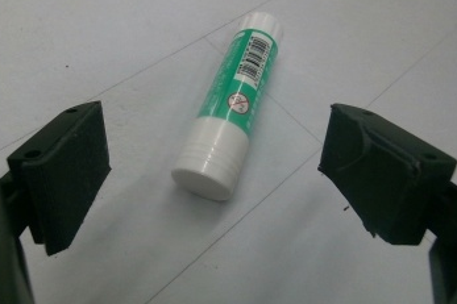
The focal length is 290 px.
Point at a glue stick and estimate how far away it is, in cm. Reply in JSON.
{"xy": [211, 159], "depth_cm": 10.9}
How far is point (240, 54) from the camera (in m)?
0.13
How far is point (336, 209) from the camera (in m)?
0.13
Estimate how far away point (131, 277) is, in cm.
11.1
